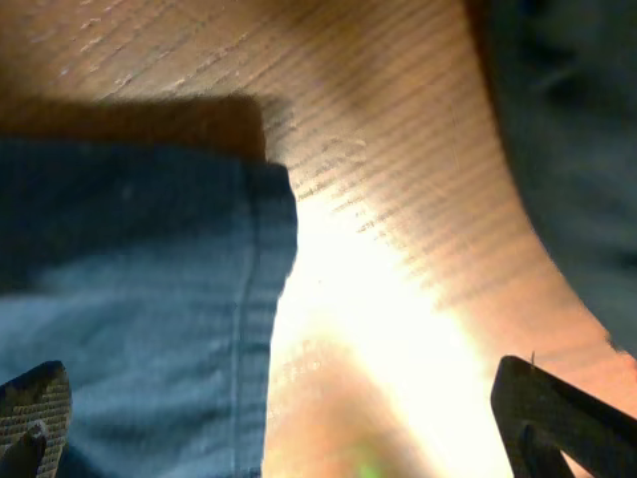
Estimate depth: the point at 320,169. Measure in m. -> 0.127 m
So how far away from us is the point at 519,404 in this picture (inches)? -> 3.4 in
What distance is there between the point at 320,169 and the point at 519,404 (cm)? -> 7.6 cm
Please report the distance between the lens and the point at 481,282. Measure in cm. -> 16.7 cm
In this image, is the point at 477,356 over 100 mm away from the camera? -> Yes
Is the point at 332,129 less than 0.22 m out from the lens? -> Yes
